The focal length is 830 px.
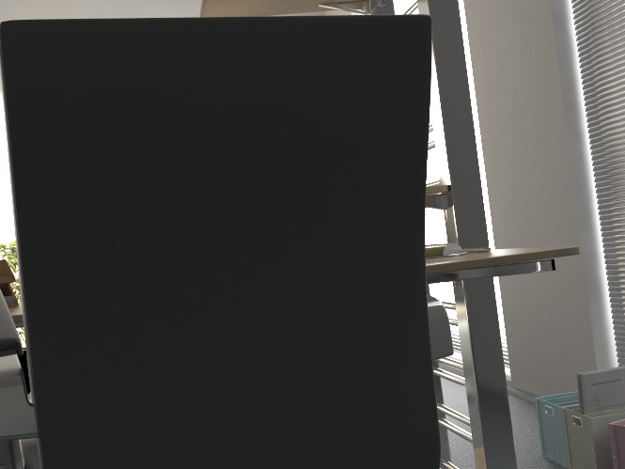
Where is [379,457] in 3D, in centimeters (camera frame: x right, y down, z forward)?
(8, 27, 103)

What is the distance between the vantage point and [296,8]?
236cm

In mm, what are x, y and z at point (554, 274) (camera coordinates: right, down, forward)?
(954, 160, 3349)

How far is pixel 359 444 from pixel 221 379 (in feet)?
0.65

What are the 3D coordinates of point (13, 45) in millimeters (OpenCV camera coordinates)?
(-288, -182, 790)

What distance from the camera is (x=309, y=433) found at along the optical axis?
989 millimetres

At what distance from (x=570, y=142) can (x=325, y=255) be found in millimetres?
2349

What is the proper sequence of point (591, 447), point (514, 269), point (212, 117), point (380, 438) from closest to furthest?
point (212, 117) → point (380, 438) → point (514, 269) → point (591, 447)

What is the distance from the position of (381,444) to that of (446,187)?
0.97 m

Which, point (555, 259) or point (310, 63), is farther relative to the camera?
point (555, 259)

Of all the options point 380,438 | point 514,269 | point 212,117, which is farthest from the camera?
point 514,269

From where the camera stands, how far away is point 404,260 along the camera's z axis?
104 centimetres

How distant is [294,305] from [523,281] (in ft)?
9.22

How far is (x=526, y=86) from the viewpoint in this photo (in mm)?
3385

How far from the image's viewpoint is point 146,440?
91cm

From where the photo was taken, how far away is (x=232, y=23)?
88 centimetres

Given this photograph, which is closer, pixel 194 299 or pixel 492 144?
pixel 194 299

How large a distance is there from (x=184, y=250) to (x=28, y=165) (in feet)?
0.63

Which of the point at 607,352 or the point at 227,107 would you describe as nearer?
the point at 227,107

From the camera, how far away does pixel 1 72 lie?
0.81 m

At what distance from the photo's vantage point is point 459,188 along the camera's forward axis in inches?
75.1

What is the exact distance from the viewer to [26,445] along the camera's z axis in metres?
1.22

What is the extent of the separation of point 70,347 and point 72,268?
85mm
